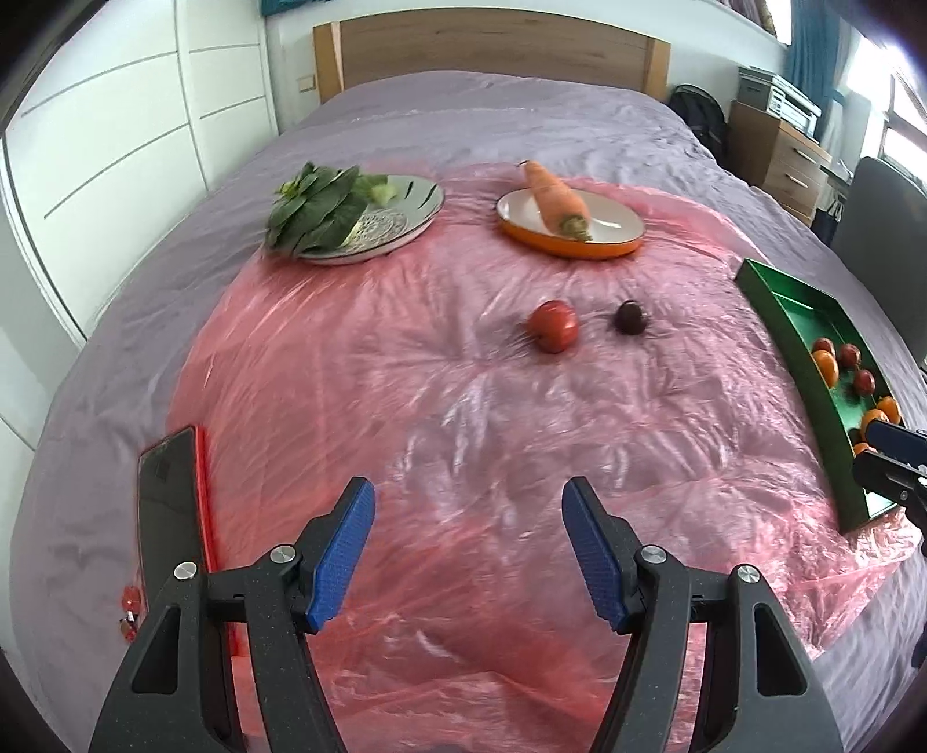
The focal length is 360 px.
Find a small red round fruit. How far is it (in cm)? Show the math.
Position in the image: (554, 326)
Opposite edges: (539, 305), (568, 349)
Size in pixels = √((568 − 539)² + (349 − 305)²) = 53 px
True size ≈ 3.5 cm
Depth = focal length × true size ÷ size in pixels = 360 × 3.5 ÷ 53 = 23.8 cm
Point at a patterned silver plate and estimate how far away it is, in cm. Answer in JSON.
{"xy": [418, 203], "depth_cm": 38.5}
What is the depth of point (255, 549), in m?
0.153
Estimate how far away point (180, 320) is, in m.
0.262
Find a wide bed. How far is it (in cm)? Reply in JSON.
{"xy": [522, 116], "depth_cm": 73.2}
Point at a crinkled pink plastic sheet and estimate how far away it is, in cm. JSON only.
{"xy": [464, 406], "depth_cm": 20.8}
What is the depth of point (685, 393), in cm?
20.5
